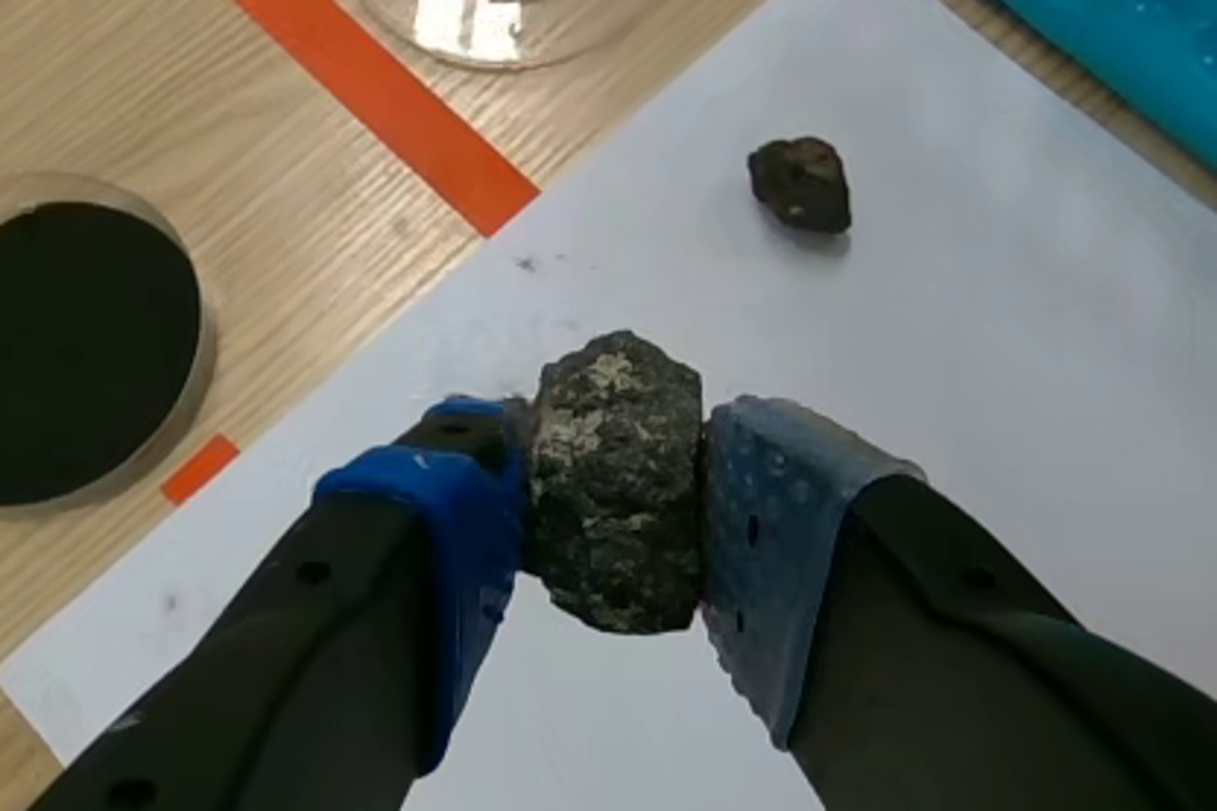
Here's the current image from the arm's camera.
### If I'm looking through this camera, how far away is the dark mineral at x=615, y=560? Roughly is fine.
The dark mineral at x=615, y=560 lies at roughly 14cm from the camera.

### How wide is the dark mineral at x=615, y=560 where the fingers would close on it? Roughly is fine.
The true width of the dark mineral at x=615, y=560 is 2cm.

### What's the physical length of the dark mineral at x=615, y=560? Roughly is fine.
The physical length of the dark mineral at x=615, y=560 comes to roughly 4cm.

